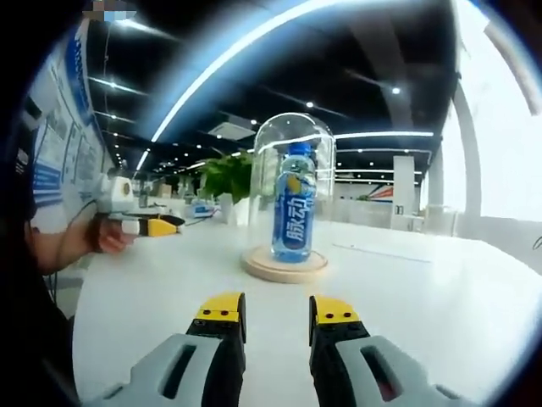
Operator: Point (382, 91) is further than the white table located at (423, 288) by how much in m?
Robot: 1.96 metres.
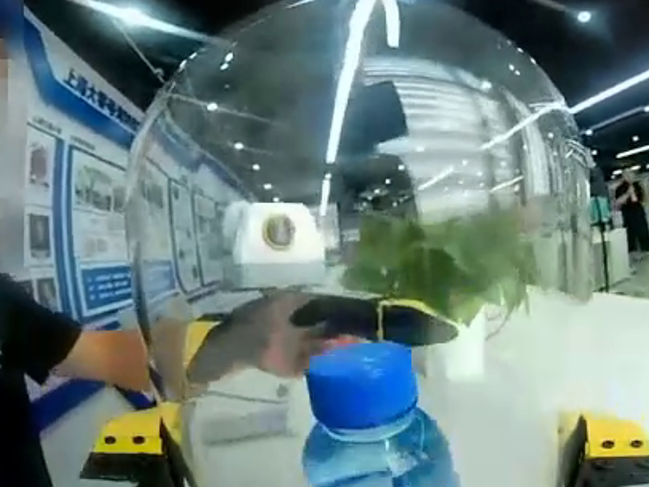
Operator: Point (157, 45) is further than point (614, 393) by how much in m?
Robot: 1.94 metres.
